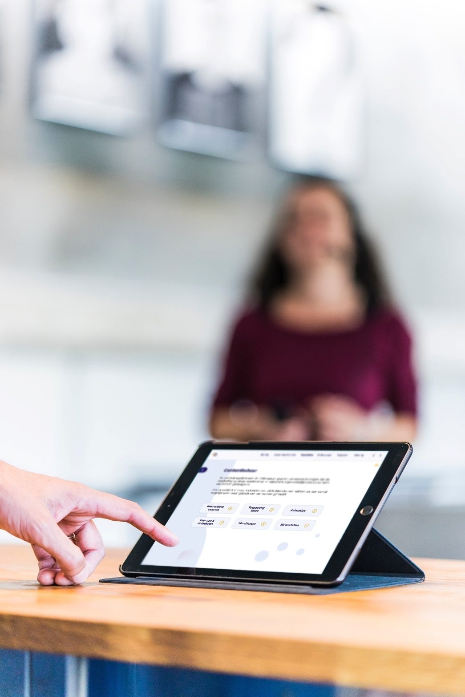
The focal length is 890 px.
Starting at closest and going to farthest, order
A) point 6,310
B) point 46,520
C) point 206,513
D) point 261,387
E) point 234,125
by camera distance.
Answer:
point 46,520 → point 206,513 → point 261,387 → point 6,310 → point 234,125

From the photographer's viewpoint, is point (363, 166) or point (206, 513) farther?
point (363, 166)

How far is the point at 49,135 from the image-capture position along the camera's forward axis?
3.12m

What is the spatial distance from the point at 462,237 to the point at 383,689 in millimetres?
4124

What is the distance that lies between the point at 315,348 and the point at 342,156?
1888mm

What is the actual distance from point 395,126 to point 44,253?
1.96 metres

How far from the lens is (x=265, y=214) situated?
3.84 metres

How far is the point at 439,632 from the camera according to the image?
1.99 ft

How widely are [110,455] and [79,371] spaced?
339 millimetres

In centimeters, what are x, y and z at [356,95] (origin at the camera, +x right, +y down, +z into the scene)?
(57, -116, 410)

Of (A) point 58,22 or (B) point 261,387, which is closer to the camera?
(B) point 261,387

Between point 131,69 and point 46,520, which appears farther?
point 131,69

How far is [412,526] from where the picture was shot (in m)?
2.82

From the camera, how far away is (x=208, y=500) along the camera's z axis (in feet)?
3.16

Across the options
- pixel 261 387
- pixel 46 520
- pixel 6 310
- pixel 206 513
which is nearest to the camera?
pixel 46 520

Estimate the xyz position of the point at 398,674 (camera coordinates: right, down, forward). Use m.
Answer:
(0.10, 0.20, 0.54)

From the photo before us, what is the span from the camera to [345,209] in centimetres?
259

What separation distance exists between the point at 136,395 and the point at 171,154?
0.94 m

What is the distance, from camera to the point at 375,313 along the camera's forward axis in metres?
2.52

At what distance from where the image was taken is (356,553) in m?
0.83

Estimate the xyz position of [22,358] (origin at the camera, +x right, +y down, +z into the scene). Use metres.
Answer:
(-0.71, 0.03, 3.04)

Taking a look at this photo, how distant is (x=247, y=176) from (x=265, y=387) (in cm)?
154

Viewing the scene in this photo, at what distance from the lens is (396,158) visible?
14.0 ft
